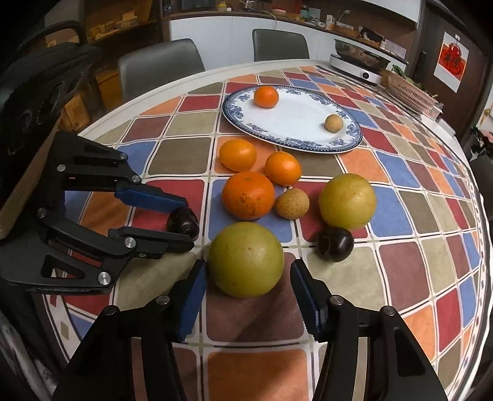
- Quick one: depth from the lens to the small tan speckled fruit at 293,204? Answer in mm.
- 148 mm
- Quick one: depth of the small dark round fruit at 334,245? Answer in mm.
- 125 mm
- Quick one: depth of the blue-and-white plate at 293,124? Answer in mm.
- 248 mm
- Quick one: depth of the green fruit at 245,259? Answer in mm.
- 97 mm
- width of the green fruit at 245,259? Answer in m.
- 0.045 m
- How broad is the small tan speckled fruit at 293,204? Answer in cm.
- 2.8 cm
